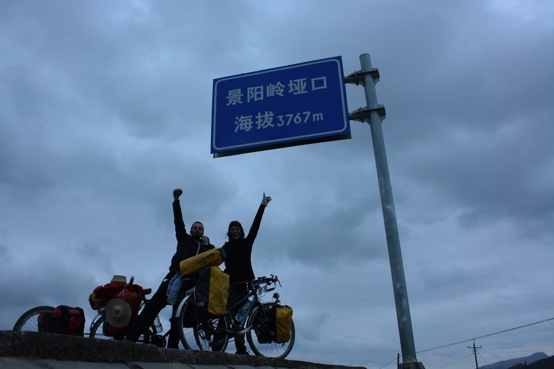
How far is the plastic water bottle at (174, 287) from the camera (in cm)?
477.3
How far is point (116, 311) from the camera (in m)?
4.57
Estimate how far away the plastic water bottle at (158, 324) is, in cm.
492.2
